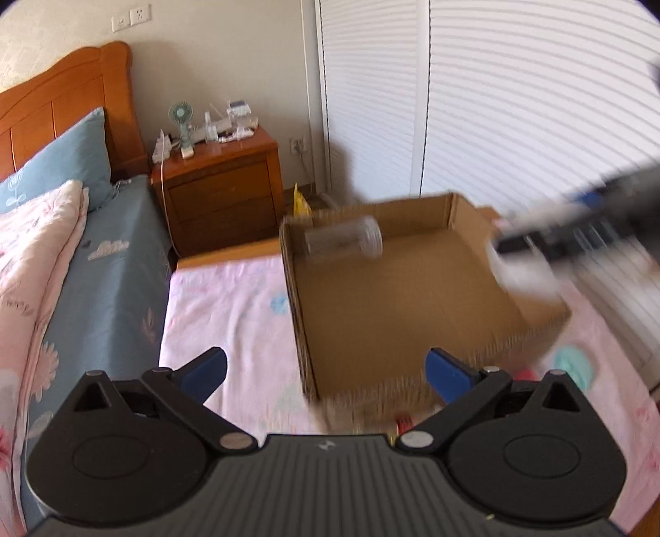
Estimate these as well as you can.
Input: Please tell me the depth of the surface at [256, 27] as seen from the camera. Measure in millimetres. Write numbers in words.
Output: nine hundred eighty-four millimetres
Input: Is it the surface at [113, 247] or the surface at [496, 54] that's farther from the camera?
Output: the surface at [113, 247]
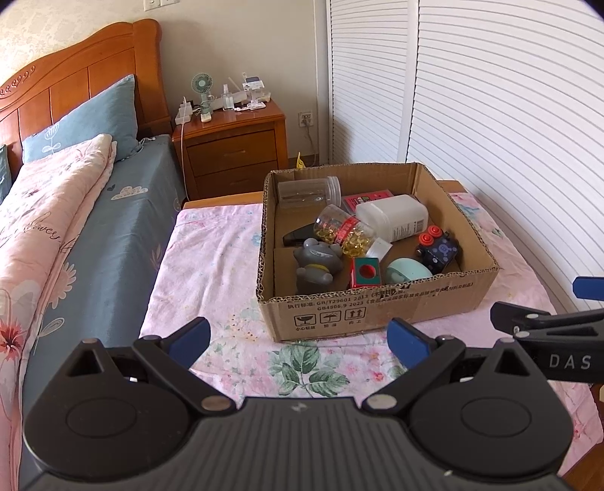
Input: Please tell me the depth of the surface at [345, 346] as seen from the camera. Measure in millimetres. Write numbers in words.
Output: two hundred eighty-three millimetres
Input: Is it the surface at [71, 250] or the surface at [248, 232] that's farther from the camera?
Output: the surface at [71, 250]
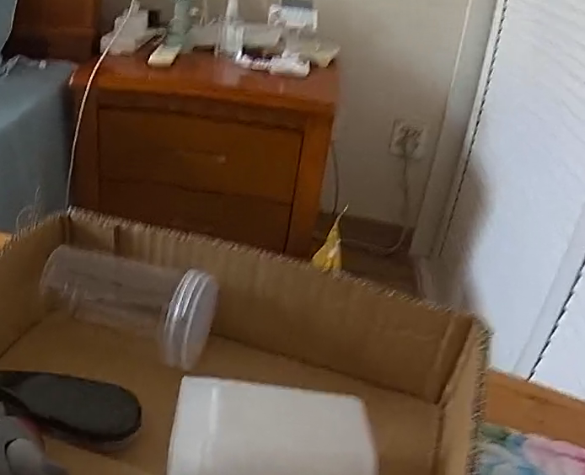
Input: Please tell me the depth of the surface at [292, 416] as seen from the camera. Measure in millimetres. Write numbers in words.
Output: two hundred fifty-four millimetres
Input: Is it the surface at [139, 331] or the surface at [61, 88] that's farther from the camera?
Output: the surface at [61, 88]
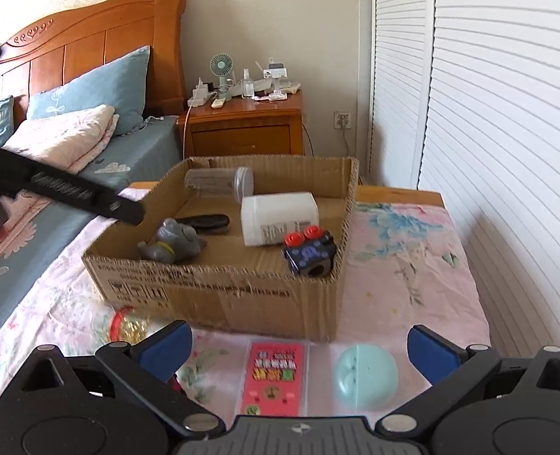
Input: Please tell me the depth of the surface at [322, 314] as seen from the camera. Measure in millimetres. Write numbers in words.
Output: two hundred fifty-nine millimetres
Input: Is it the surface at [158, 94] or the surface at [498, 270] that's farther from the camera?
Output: the surface at [158, 94]
